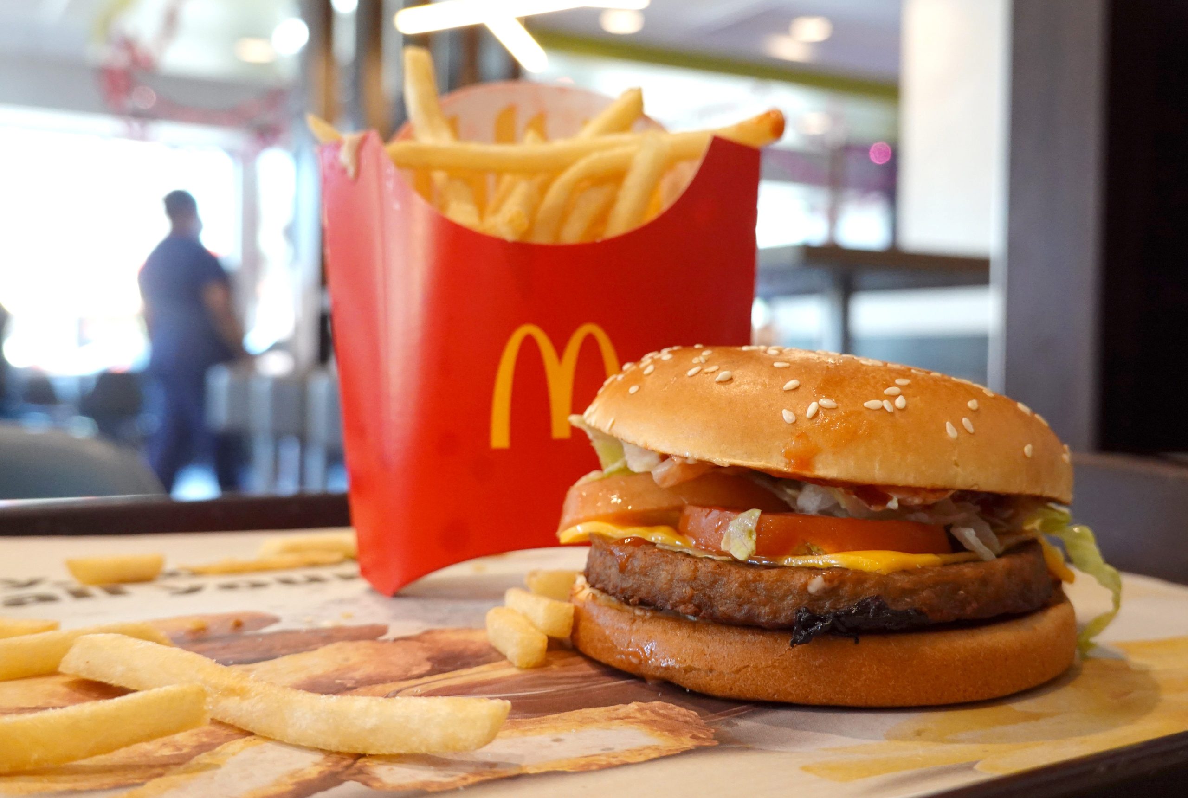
what depth is the beef patty at (817, 589) at
I need it in cm. Use a full sentence. The distance between the lens and the beef patty at (817, 589) is 32.9 cm.
So how far away from us is the bottom bun at (829, 658) in this picture? I need it in cm. Use a full sentence. The bottom bun at (829, 658) appears at a camera distance of 33.2 cm.
I'm trying to tell which is farther from the camera, the french fries in carton at (514, 298) or the hamburger at (824, 532). Use a full sentence. Between the french fries in carton at (514, 298) and the hamburger at (824, 532), the greater distance from the camera belongs to the french fries in carton.
